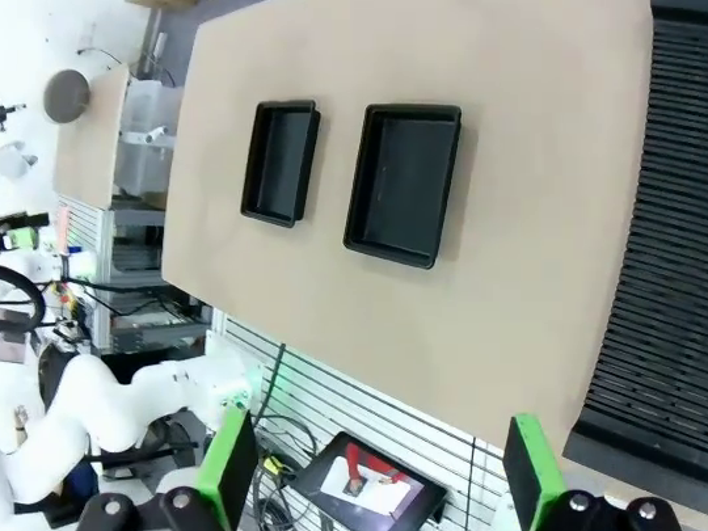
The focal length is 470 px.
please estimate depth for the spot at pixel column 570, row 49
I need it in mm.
436 millimetres
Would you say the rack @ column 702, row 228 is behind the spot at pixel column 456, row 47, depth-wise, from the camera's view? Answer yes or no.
no
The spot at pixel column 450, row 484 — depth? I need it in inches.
27.3 inches
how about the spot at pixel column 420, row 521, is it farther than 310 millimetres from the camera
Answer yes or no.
yes
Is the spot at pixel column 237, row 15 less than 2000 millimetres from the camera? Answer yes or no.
yes
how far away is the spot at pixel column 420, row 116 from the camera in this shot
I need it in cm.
55.1 centimetres
